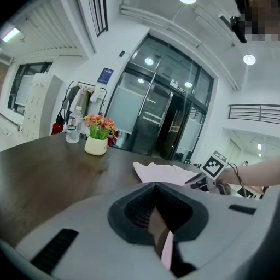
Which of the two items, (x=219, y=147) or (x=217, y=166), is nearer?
(x=217, y=166)

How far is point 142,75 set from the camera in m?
2.183

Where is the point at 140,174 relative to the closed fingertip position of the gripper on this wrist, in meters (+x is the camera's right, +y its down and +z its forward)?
(-0.024, 0.079, 0.198)

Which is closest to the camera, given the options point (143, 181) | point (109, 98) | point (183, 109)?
point (143, 181)

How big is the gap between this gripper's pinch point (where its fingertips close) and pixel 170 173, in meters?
0.367

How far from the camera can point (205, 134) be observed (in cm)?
259.3

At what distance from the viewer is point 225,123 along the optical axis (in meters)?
2.546

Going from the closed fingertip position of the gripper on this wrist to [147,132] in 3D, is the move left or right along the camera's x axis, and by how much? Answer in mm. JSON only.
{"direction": "right", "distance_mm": 221}

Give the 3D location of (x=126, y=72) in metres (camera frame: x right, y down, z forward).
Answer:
(-0.494, -2.069, 2.157)

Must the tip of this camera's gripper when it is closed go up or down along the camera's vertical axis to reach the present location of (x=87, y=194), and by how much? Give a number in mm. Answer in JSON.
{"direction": "down", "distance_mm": 78}

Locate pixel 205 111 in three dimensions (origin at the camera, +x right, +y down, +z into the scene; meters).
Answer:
(2.637, -1.212, 2.653)

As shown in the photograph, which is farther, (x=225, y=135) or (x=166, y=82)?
(x=225, y=135)

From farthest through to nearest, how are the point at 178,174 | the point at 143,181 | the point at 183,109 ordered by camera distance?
the point at 183,109
the point at 178,174
the point at 143,181

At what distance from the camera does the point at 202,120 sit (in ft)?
9.174

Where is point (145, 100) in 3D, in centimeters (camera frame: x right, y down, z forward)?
(13.0, -117.3, 230.7)

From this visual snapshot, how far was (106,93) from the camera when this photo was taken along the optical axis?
1.920m

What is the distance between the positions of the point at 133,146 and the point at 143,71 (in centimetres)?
236.4

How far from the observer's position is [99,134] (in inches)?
15.11

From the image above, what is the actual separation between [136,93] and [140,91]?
5.16 inches

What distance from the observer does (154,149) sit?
2823 millimetres

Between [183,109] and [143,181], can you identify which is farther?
[183,109]

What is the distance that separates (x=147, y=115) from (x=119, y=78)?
1.413 m

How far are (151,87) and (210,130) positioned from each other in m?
2.821

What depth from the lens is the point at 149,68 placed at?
221.5cm

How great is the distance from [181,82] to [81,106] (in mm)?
3181

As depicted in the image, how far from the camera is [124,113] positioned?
94.90 inches

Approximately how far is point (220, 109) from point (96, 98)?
457.2cm
